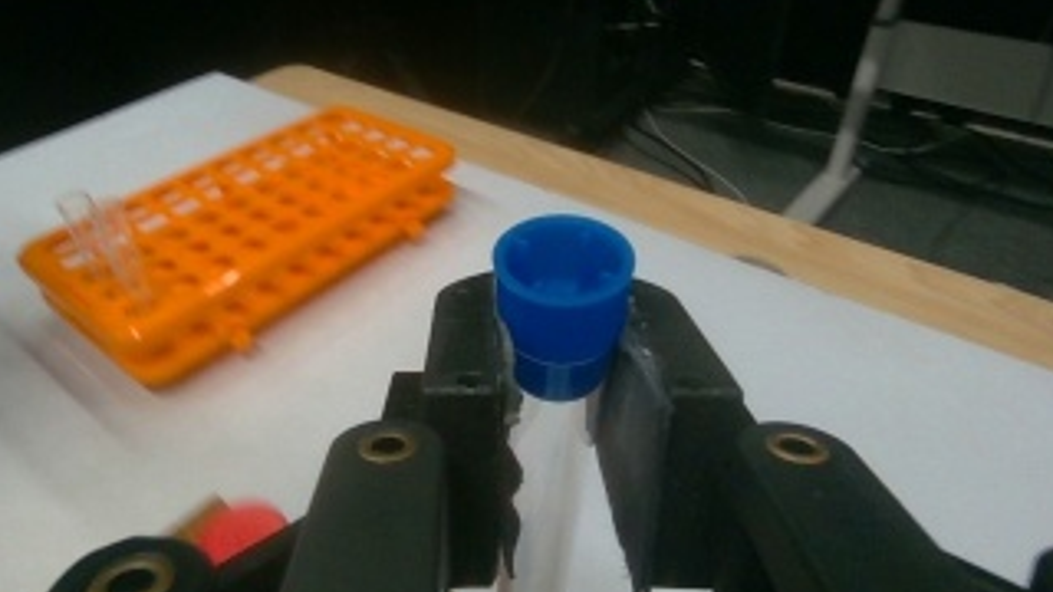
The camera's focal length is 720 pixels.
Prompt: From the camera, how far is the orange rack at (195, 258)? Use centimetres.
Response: about 38.7 centimetres

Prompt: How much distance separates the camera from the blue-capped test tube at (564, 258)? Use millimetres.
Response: about 75 millimetres

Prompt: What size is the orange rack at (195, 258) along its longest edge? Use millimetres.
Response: about 242 millimetres

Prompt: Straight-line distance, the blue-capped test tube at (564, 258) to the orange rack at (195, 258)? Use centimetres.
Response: about 35.3 centimetres

